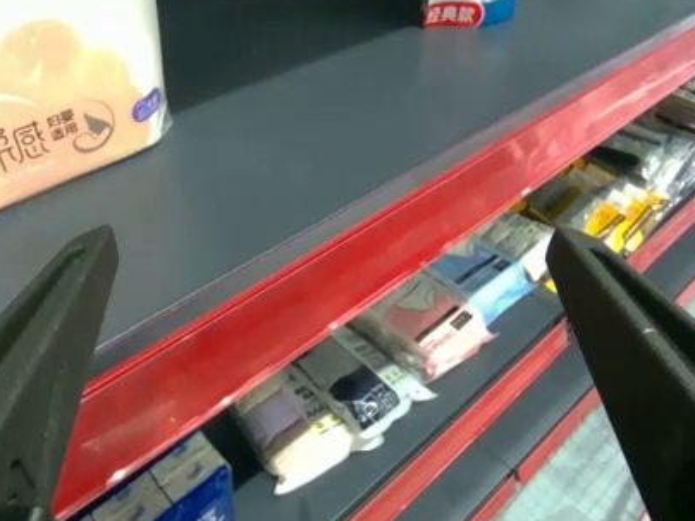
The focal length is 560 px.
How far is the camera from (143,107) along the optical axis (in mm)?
283

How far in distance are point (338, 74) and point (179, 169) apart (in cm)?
14.2

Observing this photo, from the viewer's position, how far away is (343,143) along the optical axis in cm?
31.6

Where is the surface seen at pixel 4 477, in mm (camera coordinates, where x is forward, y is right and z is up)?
(71, -46, -29)

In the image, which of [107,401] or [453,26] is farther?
[453,26]

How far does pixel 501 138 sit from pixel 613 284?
0.24 meters

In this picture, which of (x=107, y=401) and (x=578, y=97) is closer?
(x=107, y=401)

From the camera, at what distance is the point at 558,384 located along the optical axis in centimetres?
121.0

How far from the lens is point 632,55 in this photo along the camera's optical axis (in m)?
0.42

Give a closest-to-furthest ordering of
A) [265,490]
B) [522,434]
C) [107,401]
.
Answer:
1. [107,401]
2. [265,490]
3. [522,434]

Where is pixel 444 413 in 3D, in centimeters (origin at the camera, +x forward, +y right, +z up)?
(69.0, 11.6, -18.5)

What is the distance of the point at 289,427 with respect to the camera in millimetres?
622

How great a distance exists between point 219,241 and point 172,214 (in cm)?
3.2

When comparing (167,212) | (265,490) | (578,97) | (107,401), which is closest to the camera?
(107,401)

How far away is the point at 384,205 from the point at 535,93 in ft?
0.51

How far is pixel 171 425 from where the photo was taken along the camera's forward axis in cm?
21.9

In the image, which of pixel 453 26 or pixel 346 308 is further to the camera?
pixel 453 26

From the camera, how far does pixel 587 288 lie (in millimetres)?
117

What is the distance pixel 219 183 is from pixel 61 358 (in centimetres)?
20.0

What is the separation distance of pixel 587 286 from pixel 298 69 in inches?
12.18

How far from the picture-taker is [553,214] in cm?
92.1

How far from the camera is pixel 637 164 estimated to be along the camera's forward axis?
3.194 feet

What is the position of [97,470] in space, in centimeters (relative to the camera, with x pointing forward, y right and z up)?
(20.1, -9.4, -7.9)
